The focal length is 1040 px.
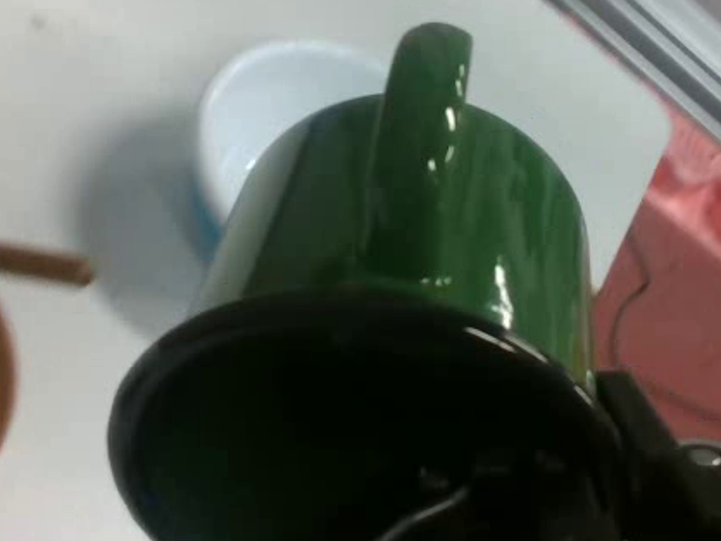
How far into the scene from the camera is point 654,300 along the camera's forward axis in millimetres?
1214

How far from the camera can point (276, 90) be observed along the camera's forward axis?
1.695 ft

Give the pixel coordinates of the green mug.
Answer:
[388,335]

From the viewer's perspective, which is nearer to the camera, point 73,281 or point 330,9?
point 73,281

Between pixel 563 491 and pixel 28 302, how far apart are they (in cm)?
37.1

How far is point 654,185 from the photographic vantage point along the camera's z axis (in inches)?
43.55

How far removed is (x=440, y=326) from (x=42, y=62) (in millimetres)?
430

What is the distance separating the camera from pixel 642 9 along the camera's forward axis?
0.892m

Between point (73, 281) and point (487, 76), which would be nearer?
point (73, 281)

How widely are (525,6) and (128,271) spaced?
0.373 metres

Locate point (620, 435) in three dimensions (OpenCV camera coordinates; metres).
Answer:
(0.037, 0.024, 0.149)

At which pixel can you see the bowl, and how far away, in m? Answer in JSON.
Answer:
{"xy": [257, 118], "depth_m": 0.509}

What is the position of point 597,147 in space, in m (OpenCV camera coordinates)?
(0.159, -0.083, 0.688)

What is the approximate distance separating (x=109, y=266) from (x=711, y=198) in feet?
2.665

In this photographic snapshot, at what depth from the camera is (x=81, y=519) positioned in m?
0.429

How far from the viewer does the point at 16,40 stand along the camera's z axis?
0.517 meters

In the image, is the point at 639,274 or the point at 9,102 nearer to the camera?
the point at 9,102

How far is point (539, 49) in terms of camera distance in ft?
2.319

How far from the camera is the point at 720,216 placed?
110.4 centimetres
